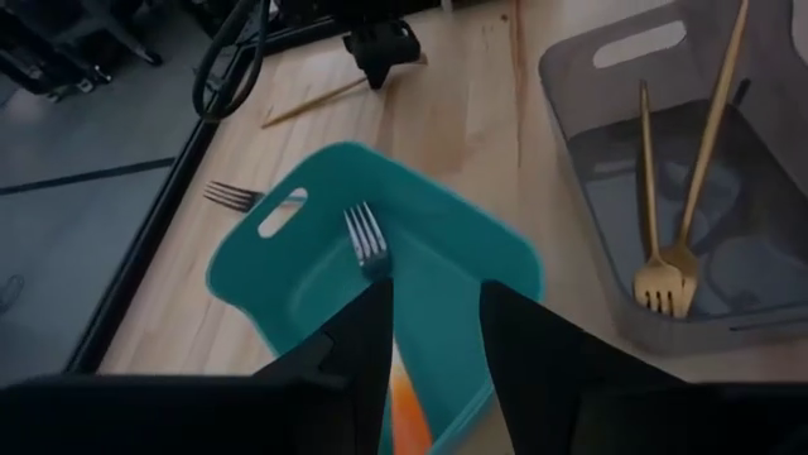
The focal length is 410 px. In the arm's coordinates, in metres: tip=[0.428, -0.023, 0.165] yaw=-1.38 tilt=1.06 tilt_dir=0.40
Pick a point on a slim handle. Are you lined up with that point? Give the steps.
Slim handle: at (734, 49)
Going straight down, the gripper lands at: (524, 436)
Error right in the picture ≈ 0.163 m
Error up in the picture ≈ 0.177 m
Picture right, in the arm's axes = (cos(yaw), sin(yaw)) = (cos(-1.38), sin(-1.38)) = (0.190, -0.982)
Picture up, in the arm's axes = (-sin(yaw), cos(yaw)) = (0.982, 0.190)
Move = error right * picture right + error up * picture up = 0.163 * (0.190, -0.982) + 0.177 * (0.982, 0.190) = (0.205, -0.126) m
Target = tip + move = (0.428, -0.023) + (0.205, -0.126) = (0.633, -0.149) m
Distance to move = sqrt(0.205^2 + (-0.126)^2) = 0.241 m
Lined up (within 0.02 m)? 0.241 >= 0.02, so no
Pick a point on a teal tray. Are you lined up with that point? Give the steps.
Teal tray: at (287, 276)
Going straight down, the gripper lands at: (524, 436)
Error right in the picture ≈ -0.161 m
Error up in the picture ≈ 0.122 m
Picture right, in the arm's axes = (cos(yaw), sin(yaw)) = (cos(-1.38), sin(-1.38)) = (0.190, -0.982)
Picture up, in the arm's axes = (-sin(yaw), cos(yaw)) = (0.982, 0.190)
Move = error right * picture right + error up * picture up = -0.161 * (0.190, -0.982) + 0.122 * (0.982, 0.190) = (0.089, 0.181) m
Target = tip + move = (0.428, -0.023) + (0.089, 0.181) = (0.517, 0.158) m
Distance to move = sqrt(0.089^2 + 0.181^2) = 0.202 m
Lined up (within 0.02 m)? 0.202 >= 0.02, so no
